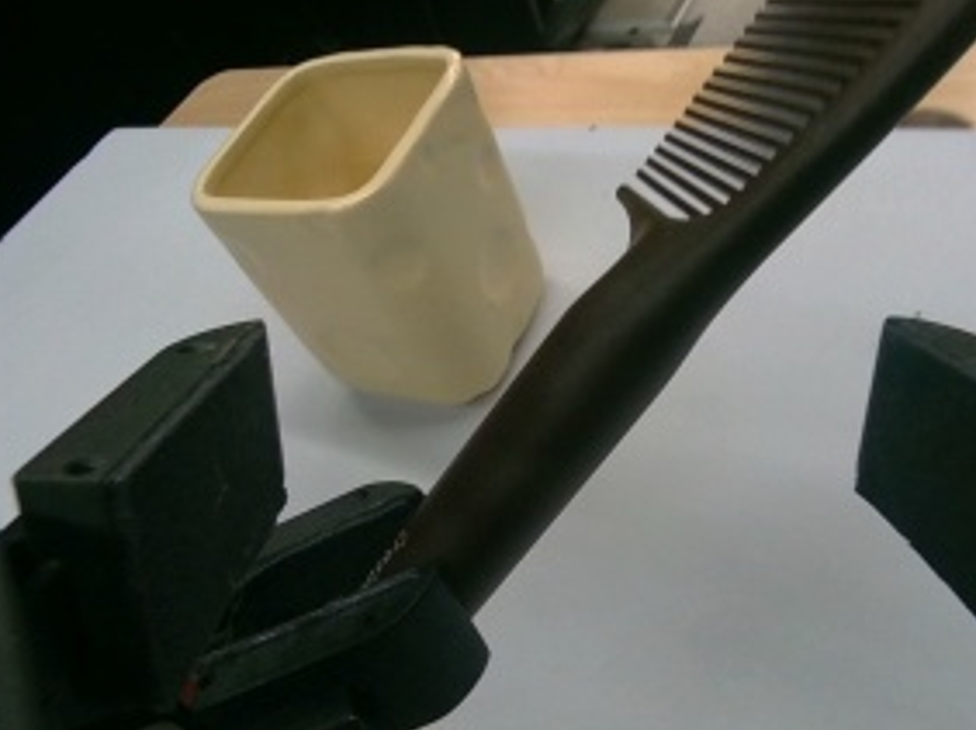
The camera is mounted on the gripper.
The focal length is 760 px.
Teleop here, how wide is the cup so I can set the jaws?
13.4cm.
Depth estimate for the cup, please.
22.0cm.
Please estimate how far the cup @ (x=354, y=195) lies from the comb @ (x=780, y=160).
14.8cm.
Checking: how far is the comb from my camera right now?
9.9cm.
